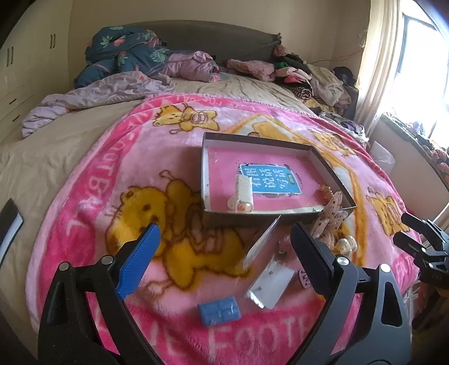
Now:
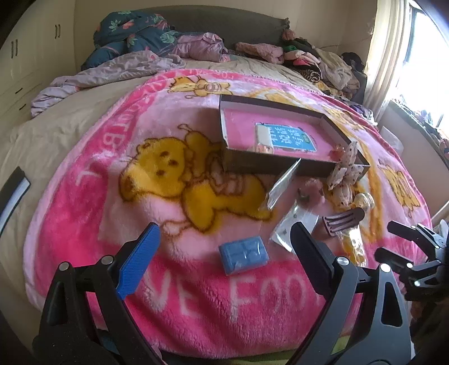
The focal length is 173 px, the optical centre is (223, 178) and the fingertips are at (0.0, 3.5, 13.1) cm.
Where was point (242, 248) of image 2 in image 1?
[217, 308]
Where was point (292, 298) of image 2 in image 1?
[265, 343]
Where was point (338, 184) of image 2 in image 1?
[318, 237]
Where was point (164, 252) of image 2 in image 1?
[151, 308]
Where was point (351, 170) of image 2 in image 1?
[334, 218]
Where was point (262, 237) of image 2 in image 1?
[236, 297]
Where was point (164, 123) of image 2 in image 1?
[147, 168]
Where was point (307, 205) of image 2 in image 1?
[284, 260]
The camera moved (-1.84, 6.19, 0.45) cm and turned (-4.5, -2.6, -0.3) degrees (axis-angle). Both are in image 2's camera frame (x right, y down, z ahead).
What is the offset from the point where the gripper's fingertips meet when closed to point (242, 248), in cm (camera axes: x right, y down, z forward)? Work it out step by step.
Match in image 1: (217, 308)
Lens distortion: too large to triangulate
Depth by eye ≈ 15.6 cm
Right of the camera ≈ 1.8 cm
Down from the camera ≈ 6.7 cm
Offset = (right, down, depth) - fingertips = (1.8, 6.7, 15.6) - (0.0, 3.5, 13.1) = (1.8, 3.2, 2.5) cm
Between the fingers? no
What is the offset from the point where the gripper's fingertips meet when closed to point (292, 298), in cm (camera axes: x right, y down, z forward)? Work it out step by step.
Match in image 1: (265, 343)
Lens distortion: significant, but it mostly cancels in the depth
Corrected for the turn = (265, 343) rotated by (4.5, 2.6, 0.3) degrees = (269, 321)
Shift in x = 269 - 292 = -23 px
Pixels from centre = 269 - 223 = 46 px
Depth = (focal length · move right - pixels from centre · move ahead) / shift = (173 · (-1.84) - 46 · 0.45) / (-23) = (-318.32 - 20.7) / (-23) = -339.02 / (-23) = 14.7 cm
Right of the camera ≈ 7.6 cm
Down from the camera ≈ 13.3 cm
Offset = (right, down, depth) - fingertips = (7.6, 13.3, 14.7) - (0.0, 3.5, 13.1) = (7.6, 9.8, 1.6) cm
Between the fingers? no
